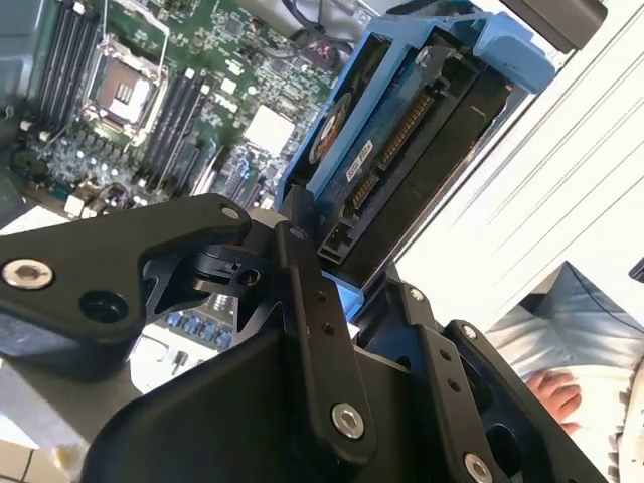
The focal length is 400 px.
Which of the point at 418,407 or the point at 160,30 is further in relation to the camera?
the point at 160,30

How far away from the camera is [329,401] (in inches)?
2.60

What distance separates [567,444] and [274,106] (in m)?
0.421

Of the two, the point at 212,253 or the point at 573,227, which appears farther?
the point at 573,227

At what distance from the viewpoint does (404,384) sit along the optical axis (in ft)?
0.289

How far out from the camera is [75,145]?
467 mm

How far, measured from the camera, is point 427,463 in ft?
0.235

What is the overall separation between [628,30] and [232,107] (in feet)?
1.438

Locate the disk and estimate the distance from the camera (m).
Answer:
(403, 151), 0.109 m

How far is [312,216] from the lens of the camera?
0.433ft

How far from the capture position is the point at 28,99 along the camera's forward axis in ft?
1.442

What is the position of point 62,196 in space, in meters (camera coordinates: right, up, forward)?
(-0.320, 0.055, 0.489)

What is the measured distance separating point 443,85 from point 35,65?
490mm

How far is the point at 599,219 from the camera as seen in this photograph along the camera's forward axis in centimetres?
53.9

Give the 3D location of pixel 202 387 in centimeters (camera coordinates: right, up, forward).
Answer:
(-2.0, -2.4, 6.5)

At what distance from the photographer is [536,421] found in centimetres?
8.9

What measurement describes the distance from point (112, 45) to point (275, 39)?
170 mm

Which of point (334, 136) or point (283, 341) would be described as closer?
point (283, 341)
